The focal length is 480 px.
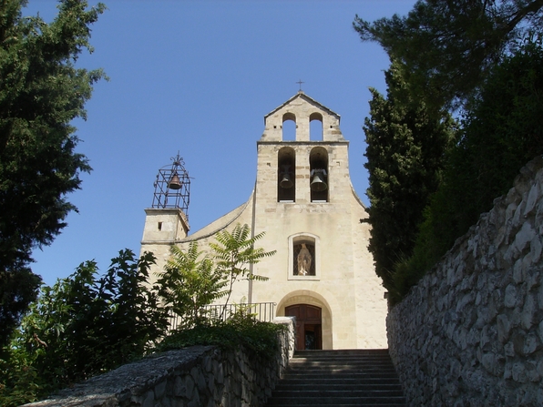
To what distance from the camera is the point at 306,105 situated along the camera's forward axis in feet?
56.6

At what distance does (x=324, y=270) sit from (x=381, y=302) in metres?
1.94

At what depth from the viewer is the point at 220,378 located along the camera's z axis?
5204 mm

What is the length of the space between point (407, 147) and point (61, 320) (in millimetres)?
6901

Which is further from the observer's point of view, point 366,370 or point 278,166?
point 278,166

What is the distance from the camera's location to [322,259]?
14911 millimetres

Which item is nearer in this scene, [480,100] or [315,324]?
[480,100]

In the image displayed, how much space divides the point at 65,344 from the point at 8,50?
491 centimetres

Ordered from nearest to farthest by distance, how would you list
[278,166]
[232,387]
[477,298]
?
[477,298], [232,387], [278,166]

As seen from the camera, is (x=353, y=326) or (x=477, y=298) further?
(x=353, y=326)

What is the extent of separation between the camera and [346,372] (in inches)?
333

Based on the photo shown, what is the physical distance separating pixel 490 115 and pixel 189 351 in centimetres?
368

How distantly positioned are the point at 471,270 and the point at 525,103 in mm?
1457

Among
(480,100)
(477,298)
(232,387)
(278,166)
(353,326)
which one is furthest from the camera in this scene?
(278,166)

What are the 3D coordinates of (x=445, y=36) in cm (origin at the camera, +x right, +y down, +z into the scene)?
(215, -207, 591)

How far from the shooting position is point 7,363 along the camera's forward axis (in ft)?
16.2

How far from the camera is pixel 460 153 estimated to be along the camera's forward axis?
497 cm

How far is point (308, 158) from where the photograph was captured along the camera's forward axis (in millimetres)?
16435

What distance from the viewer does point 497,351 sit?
3462mm

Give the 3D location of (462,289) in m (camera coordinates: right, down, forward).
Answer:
(1.74, 0.79, 4.33)

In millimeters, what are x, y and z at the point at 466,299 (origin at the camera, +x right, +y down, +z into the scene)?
(1728, 850, 4227)

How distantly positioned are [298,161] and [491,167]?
12.3 m

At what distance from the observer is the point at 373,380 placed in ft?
26.1
